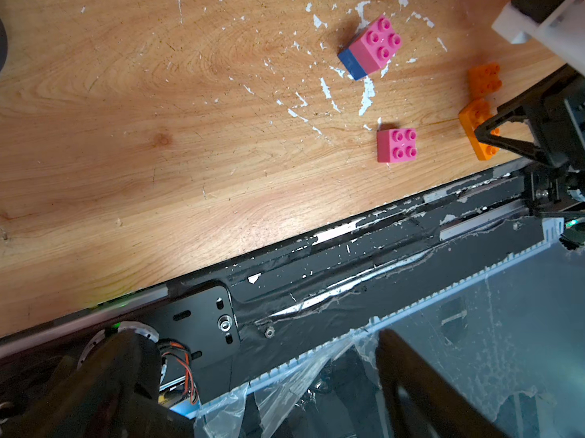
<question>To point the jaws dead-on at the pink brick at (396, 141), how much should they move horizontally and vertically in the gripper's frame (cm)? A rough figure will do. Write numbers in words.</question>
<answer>Right: fourteen centimetres and up: one centimetre.</answer>
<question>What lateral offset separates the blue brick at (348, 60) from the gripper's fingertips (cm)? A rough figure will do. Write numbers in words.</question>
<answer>Right: nine centimetres.</answer>
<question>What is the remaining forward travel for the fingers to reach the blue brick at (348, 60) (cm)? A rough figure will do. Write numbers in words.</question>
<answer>Twenty-three centimetres.</answer>
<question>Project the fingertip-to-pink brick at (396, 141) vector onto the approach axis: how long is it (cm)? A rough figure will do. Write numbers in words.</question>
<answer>Twenty centimetres.</answer>
